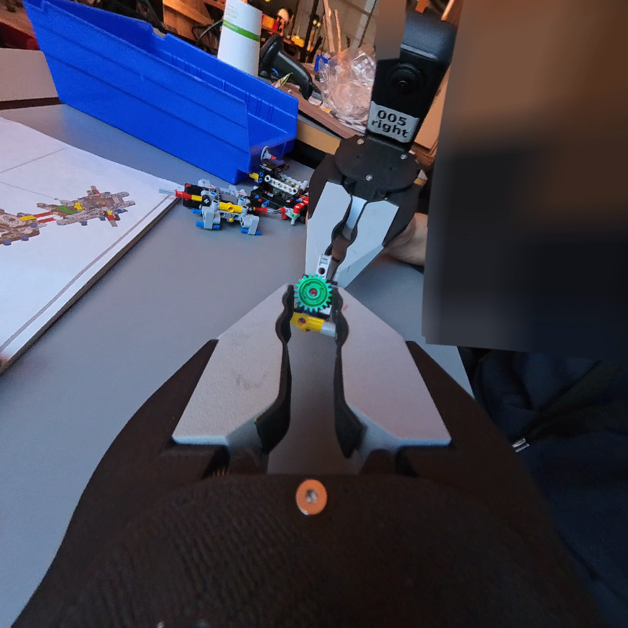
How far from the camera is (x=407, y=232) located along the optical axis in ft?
0.998

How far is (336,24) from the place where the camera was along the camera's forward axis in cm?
282.1

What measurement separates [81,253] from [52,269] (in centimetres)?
2.3

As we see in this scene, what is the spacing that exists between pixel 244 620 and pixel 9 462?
152mm

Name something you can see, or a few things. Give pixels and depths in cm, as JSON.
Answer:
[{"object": "green gear", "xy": [312, 294], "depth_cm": 14.7}, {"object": "blue bin", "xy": [163, 92], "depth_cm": 31.9}]

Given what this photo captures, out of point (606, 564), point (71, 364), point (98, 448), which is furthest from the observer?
point (606, 564)

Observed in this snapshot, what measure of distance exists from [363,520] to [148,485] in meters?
0.044

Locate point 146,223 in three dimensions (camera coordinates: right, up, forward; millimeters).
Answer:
(-158, 85, 249)

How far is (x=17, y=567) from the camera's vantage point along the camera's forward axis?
0.100 meters

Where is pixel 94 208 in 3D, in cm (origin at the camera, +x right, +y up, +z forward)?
(-20.1, 9.7, 24.2)

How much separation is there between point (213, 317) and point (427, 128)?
5.236 meters

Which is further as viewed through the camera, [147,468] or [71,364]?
[71,364]

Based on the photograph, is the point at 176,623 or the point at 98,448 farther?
the point at 98,448

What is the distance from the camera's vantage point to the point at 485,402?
1.030ft

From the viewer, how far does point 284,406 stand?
0.075 metres

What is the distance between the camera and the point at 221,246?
0.274 m

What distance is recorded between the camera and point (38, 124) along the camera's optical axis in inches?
12.09

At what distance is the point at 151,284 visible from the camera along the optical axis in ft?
0.694
